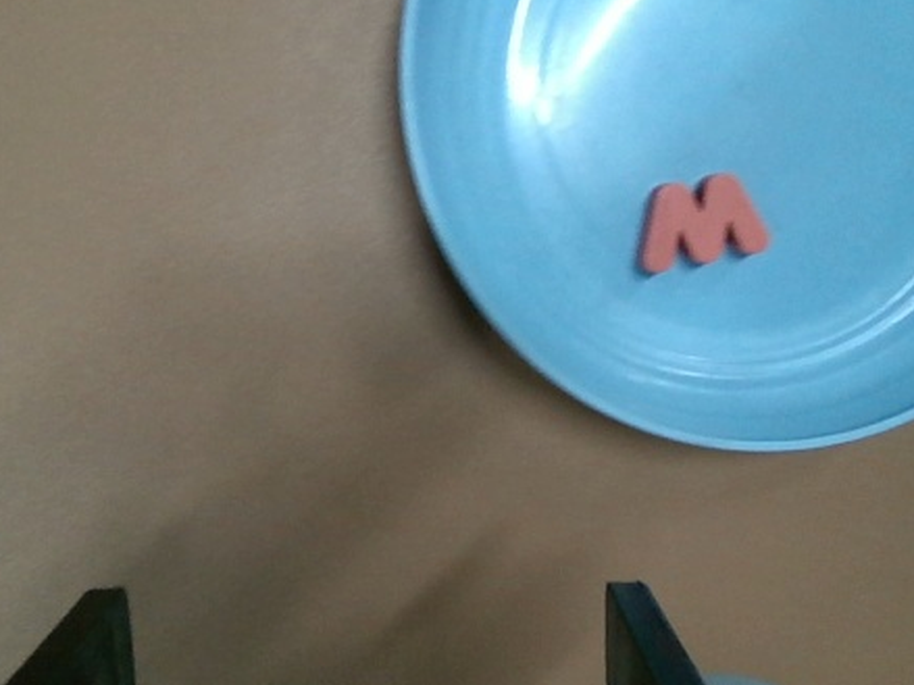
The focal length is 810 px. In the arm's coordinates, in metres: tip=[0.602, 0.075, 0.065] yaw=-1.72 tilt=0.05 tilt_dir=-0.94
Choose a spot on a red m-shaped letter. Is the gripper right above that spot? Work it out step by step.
Red m-shaped letter: pixel (698, 221)
Spot straight below the gripper: (374, 490)
Offset right in the image: about 0.092 m
Offset up in the image: about 0.075 m
Image right, in the arm's axes = (cos(yaw), sin(yaw)) = (cos(-1.72), sin(-1.72)) = (-0.149, -0.989)
Image up, in the arm's axes = (-sin(yaw), cos(yaw)) = (0.989, -0.149)
Move = offset right * image right + offset up * image up = 0.092 * (-0.149, -0.989) + 0.075 * (0.989, -0.149) = (0.060, -0.102) m
Target = tip + move = (0.602, 0.075) + (0.060, -0.102) = (0.662, -0.027) m
Distance to move = sqrt(0.060^2 + (-0.102)^2) = 0.118 m
Lined up (within 0.02 m)? 0.118 >= 0.02, so no
